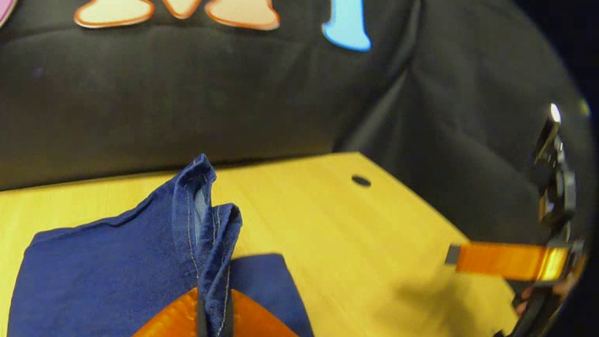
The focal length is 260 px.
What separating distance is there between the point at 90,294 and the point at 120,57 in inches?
13.70

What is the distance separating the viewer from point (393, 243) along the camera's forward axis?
40.5 centimetres

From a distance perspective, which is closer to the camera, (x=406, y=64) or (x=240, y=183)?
(x=240, y=183)

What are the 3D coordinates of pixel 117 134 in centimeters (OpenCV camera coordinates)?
(-28.0, -6.9, 31.6)

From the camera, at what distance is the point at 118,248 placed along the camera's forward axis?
22.4 cm

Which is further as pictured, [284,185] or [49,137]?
[284,185]

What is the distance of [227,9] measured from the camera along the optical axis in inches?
11.59

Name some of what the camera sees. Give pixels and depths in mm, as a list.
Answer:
- black cloth wall (191,92): 348 mm
- wooden table (348,233): 400 mm

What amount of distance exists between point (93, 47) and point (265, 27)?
0.26 m

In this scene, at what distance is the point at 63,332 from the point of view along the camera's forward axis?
102 millimetres

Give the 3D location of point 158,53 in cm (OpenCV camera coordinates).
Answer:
(-18.3, -19.4, 28.2)

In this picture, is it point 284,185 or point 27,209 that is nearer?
point 27,209

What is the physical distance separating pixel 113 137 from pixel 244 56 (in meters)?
0.26

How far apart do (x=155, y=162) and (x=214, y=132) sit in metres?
0.12

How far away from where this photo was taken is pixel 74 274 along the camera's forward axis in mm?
167

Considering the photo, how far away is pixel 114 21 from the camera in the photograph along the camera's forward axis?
8.45 inches

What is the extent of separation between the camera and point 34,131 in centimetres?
21.8

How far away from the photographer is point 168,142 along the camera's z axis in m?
0.38
